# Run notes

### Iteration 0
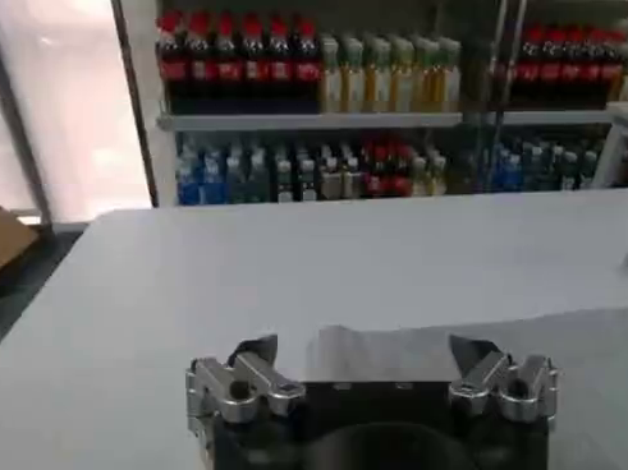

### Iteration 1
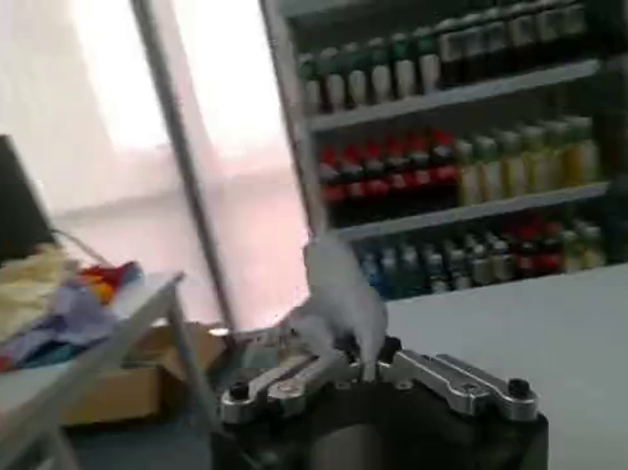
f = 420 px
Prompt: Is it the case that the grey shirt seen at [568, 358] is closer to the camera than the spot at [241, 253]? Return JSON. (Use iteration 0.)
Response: {"result": true}

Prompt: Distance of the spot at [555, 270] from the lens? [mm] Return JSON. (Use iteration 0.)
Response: {"result_mm": 412}

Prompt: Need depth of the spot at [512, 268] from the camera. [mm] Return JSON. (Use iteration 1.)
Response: {"result_mm": 1348}

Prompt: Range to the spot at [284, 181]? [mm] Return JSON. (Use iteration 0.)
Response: {"result_mm": 1320}

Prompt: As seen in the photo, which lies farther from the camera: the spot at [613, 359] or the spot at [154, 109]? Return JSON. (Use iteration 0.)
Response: {"result": "spot at [154, 109]"}

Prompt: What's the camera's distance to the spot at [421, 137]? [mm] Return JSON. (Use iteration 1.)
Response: {"result_mm": 1404}

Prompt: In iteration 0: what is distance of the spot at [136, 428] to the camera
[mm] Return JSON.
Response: {"result_mm": 263}

